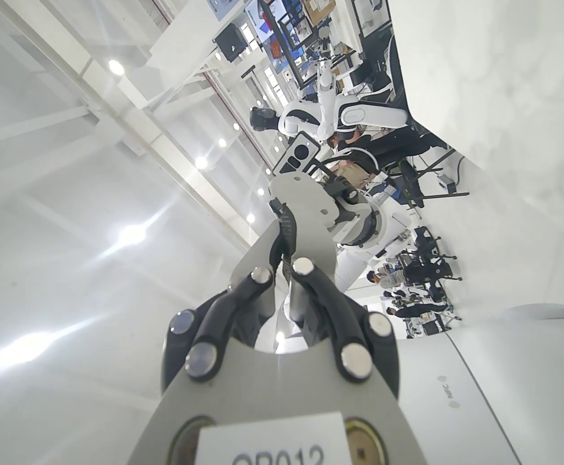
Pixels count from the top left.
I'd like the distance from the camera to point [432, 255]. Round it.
331 centimeters
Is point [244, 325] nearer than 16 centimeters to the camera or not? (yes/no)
Yes
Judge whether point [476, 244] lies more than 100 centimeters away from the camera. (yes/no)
Yes
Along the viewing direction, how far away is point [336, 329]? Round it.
7 centimeters
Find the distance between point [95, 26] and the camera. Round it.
369 centimeters
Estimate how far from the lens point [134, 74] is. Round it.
398 centimeters
